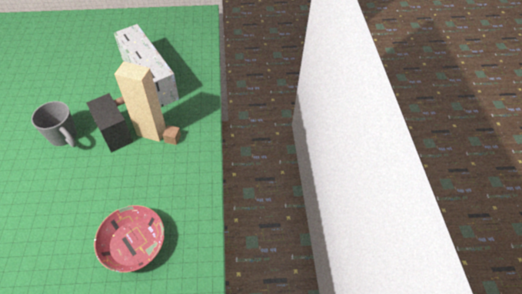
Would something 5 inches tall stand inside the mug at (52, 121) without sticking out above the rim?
no

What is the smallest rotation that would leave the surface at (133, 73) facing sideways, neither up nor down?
approx. 89°

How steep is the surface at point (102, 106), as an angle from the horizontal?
approx. 0°

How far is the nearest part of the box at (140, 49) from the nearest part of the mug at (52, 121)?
approx. 7 inches

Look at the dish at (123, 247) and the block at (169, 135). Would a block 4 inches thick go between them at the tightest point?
yes

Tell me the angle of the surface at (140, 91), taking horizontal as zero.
approx. 90°

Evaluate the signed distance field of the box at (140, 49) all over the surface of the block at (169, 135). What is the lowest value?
approx. 3 inches

